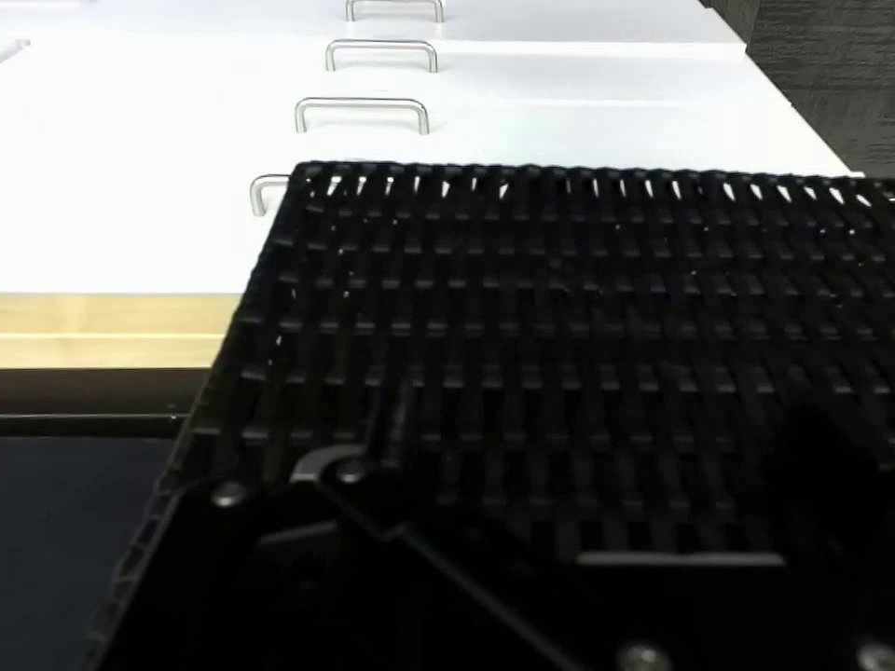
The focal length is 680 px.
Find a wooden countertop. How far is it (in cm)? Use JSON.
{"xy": [61, 327], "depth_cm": 38.5}
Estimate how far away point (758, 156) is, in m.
0.554
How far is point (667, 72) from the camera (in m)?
0.707
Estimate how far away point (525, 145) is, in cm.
56.3
